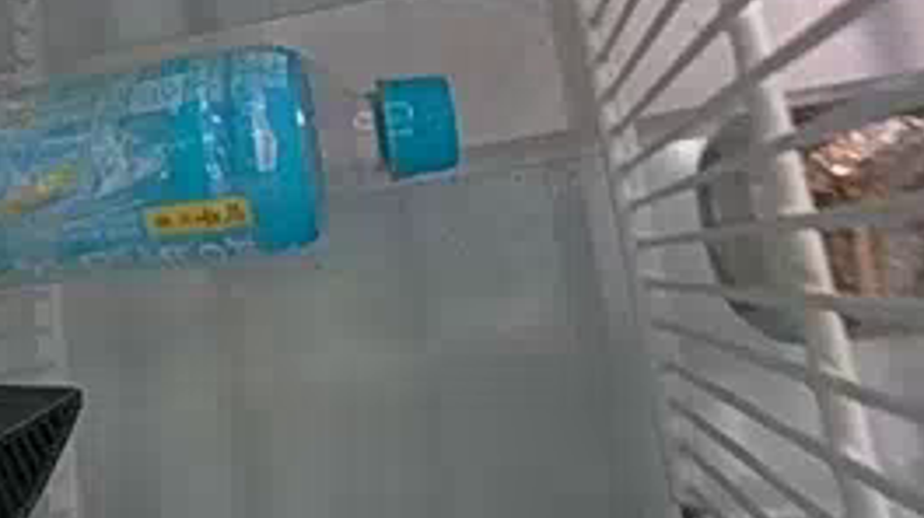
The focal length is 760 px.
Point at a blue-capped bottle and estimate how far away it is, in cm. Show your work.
Position in the image: (159, 166)
Edge pixels: (87, 79), (116, 265)
Size in the image = √((116 − 87)² + (265 − 79)²) = 188 px
Real size ≈ 5.5 cm
Distance from the camera = focal length × real size ÷ size in the image = 760 × 5.5 ÷ 188 = 22.2 cm
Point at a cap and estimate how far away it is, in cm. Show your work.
Position in the image: (411, 103)
Edge pixels: (411, 77), (422, 171)
Size in the image = √((422 − 411)² + (171 − 77)²) = 95 px
Real size ≈ 2.8 cm
Distance from the camera = focal length × real size ÷ size in the image = 760 × 2.8 ÷ 95 = 22.4 cm
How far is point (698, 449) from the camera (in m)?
0.304
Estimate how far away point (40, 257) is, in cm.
21.8
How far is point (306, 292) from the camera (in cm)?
38.6
